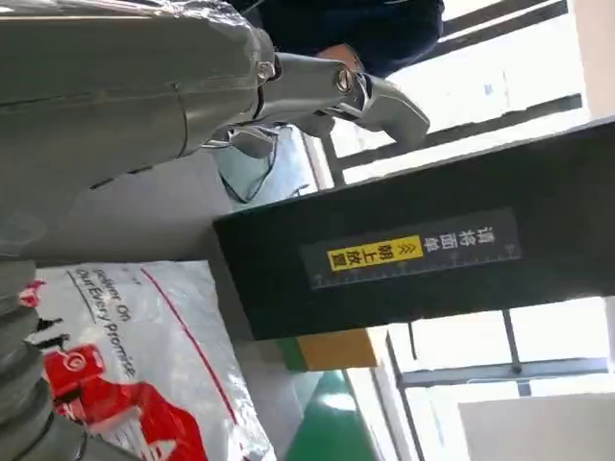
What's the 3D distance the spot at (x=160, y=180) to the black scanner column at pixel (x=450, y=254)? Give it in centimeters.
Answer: around 28.9 centimeters
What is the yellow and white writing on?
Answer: On the black panel
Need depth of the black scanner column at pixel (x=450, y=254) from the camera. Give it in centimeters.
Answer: around 38.3 centimeters
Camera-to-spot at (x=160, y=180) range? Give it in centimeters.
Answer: around 41.0 centimeters
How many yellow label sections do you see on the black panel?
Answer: One
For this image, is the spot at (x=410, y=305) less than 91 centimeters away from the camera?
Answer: yes
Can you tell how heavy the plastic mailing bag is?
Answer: No, I can't tell its weight.
